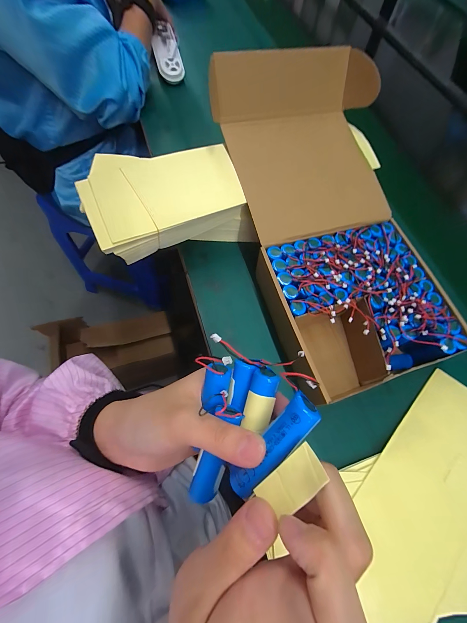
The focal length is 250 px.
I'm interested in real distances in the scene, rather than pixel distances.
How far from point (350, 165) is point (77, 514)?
55.1 cm

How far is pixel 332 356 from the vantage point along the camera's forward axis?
0.33 meters

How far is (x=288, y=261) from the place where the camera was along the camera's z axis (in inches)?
12.04

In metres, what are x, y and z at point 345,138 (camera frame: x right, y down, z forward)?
(0.186, -0.283, 0.393)

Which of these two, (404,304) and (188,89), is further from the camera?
(188,89)

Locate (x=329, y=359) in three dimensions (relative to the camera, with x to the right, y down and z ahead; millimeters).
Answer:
(131, 62, 326)

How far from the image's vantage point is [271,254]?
0.31 metres

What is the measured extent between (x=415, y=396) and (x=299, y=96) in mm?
434

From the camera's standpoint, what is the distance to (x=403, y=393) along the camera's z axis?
0.30 m

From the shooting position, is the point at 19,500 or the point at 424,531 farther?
the point at 424,531

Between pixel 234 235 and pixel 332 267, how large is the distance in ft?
0.53

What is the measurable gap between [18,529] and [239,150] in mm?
465

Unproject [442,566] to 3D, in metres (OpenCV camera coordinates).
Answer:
(0.205, 0.246, 0.230)

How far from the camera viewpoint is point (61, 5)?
0.37 m

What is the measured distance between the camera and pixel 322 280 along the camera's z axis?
29.2 centimetres

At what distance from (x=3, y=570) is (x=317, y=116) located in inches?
21.45

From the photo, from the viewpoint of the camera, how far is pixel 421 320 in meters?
0.27

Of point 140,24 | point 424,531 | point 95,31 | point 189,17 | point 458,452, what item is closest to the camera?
point 424,531

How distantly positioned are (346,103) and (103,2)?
19.72 inches

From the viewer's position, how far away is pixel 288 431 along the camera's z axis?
0.14 m

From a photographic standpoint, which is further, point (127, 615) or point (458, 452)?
point (458, 452)

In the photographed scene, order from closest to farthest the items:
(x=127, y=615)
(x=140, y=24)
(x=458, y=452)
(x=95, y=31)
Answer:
(x=127, y=615), (x=458, y=452), (x=95, y=31), (x=140, y=24)

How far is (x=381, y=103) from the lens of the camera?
40.06 inches
